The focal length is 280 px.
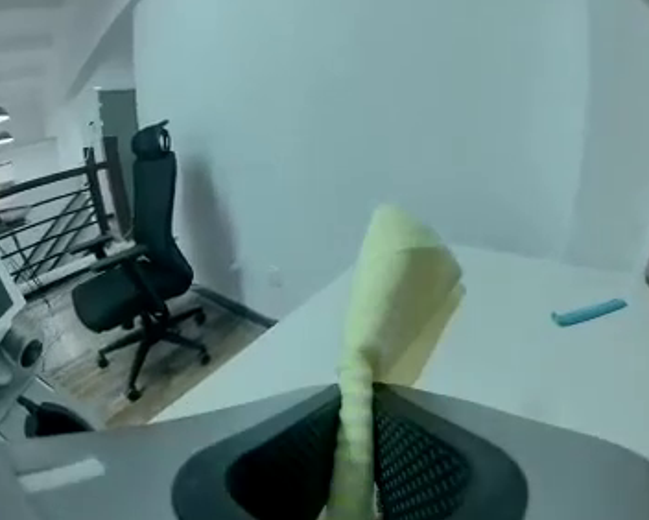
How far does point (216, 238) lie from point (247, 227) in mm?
320

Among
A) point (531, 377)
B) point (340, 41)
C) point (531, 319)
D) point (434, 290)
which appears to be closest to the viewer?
point (434, 290)

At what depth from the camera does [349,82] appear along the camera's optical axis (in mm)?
774

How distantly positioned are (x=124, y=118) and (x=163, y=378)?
2.87 metres

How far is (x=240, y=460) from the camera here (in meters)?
0.06

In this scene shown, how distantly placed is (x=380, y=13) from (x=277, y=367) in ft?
3.04

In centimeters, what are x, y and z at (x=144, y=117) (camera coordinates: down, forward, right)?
(-97.7, 166.5, -128.1)

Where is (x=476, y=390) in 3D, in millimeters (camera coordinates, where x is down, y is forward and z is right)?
(138, 248, 155)

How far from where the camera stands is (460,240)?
27.48 inches

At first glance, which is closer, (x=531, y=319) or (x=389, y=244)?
(x=389, y=244)

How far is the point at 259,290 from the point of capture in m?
1.48

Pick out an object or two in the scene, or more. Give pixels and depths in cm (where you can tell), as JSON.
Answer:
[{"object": "cloth", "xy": [391, 301], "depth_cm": 11.3}, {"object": "black office chair", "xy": [144, 270]}]

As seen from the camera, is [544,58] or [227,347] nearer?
[544,58]

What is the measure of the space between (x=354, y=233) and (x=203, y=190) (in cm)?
97.0

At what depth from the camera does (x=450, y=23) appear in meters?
0.53

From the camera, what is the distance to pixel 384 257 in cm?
12.2

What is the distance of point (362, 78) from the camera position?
29.32 inches

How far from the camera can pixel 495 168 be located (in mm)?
573
